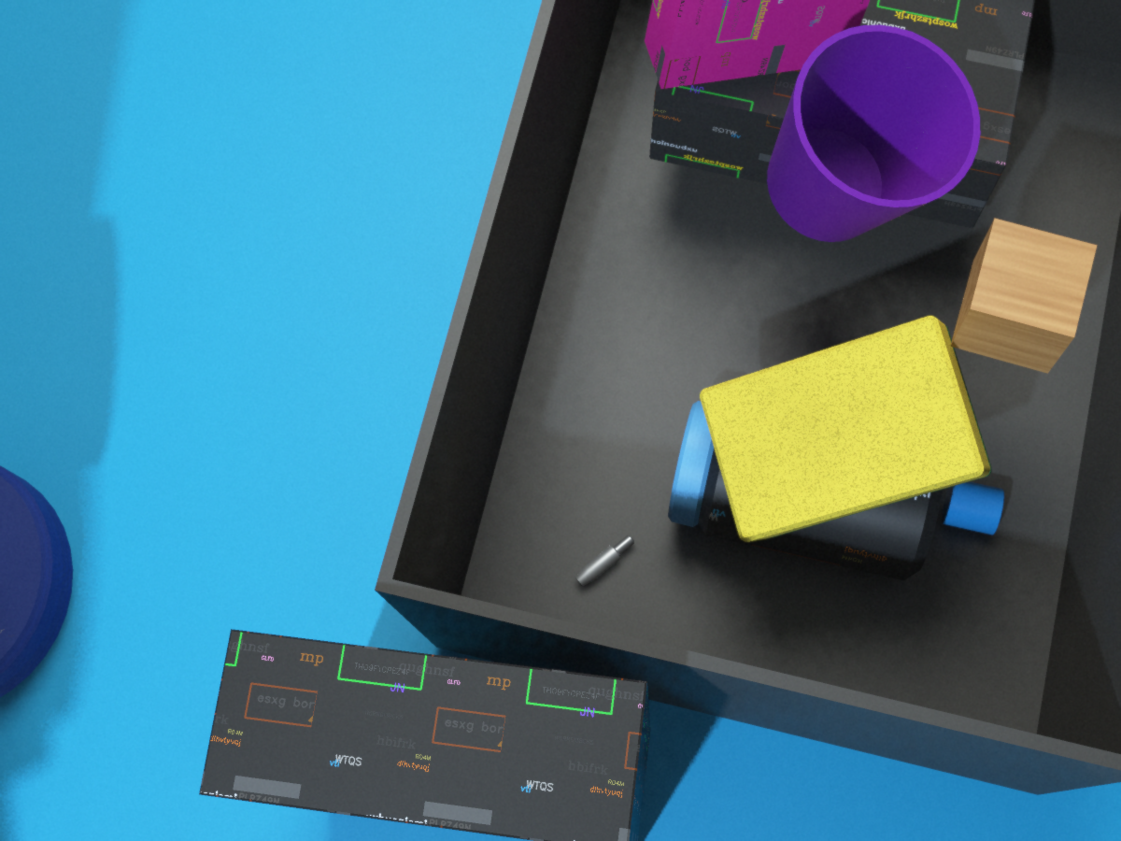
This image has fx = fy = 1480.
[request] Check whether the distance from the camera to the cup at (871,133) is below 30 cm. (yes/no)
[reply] no
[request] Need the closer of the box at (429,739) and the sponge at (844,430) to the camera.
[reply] the box
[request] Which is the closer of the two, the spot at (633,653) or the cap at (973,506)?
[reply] the spot at (633,653)
